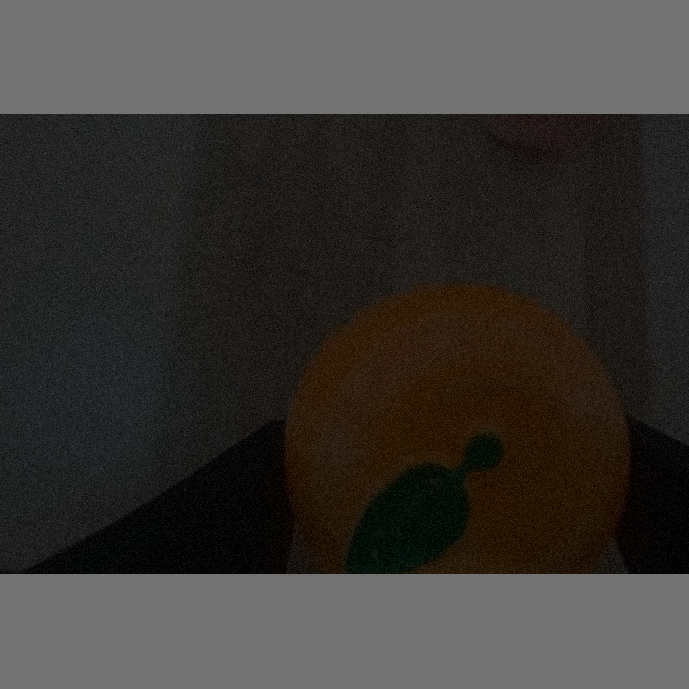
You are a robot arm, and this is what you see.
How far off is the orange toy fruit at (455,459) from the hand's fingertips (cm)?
My estimate: 2.7 cm.
